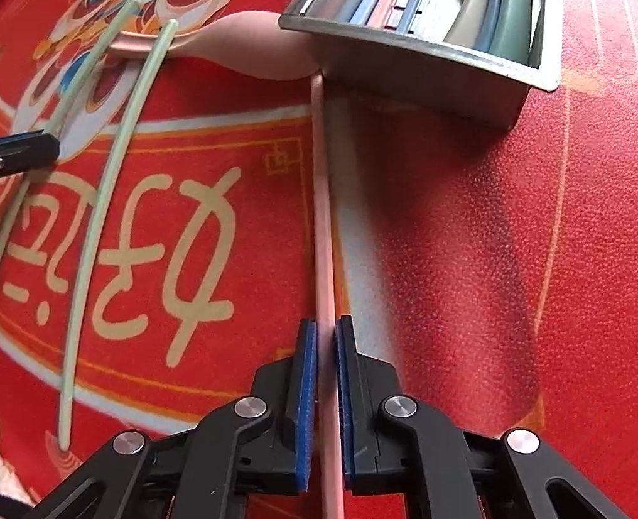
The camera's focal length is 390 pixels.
- distance camera to pixel x=327, y=431: 121mm.
- pixel x=150, y=326/pixel x=467, y=100 closer to camera: Pixel x=467, y=100.
- pixel x=574, y=287 distance to camera: 116mm.
- sensor-to-pixel x=265, y=61 distance: 149mm.
- sensor-to-pixel x=396, y=215 distance: 136mm.
- pixel x=301, y=57 distance from viewpoint: 144mm.
